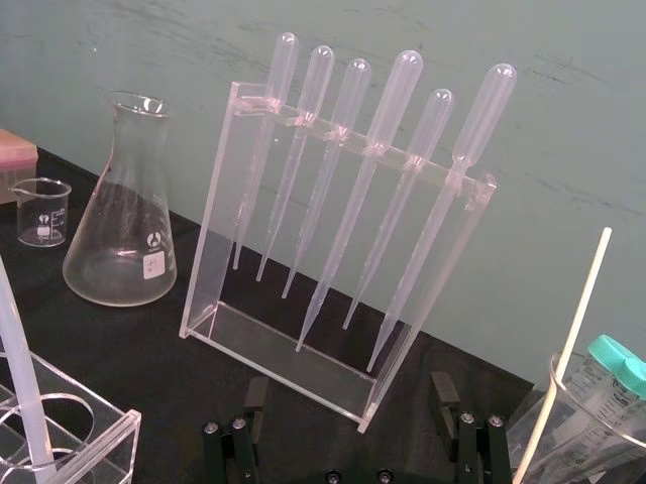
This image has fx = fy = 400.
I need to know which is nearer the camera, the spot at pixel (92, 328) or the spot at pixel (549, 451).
The spot at pixel (549, 451).

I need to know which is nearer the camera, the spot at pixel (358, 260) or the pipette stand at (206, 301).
The pipette stand at (206, 301).

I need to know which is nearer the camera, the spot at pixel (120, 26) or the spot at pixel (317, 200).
The spot at pixel (317, 200).

